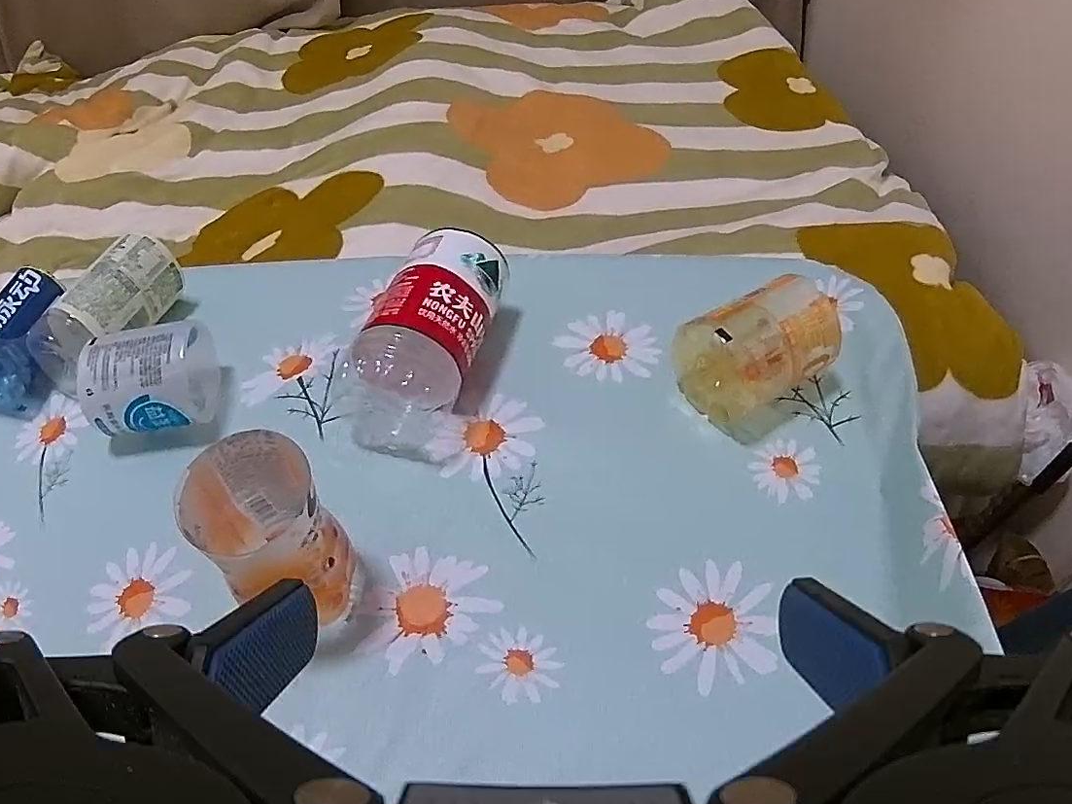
**Which way should a wrist camera swing, left or right, to re-center its view from the orange-label cup located at x=260, y=528 to the yellow cup located at x=761, y=356?
A. right
B. left**
A

**Before grasping, the arm should get the yellow cup located at x=761, y=356 into the image centre. Should the camera yaw right or left?
A. right
B. left**
A

**Reading the image from its right edge, does the red-label cup located at x=426, y=341 come later than the orange-label cup located at x=260, y=528?
A. yes
B. no**
B

**If this image were a map with north pointing down, which of the yellow cup located at x=761, y=356 or the orange-label cup located at x=260, y=528 would lie further north?
A. the orange-label cup
B. the yellow cup**
A

